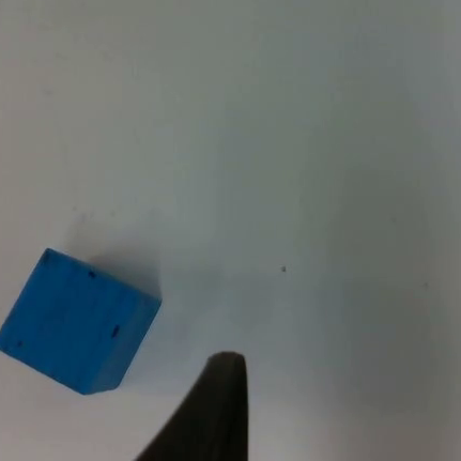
- the blue block_width (centimeters): 6.2
- the blue block camera depth (centimeters): 29.2
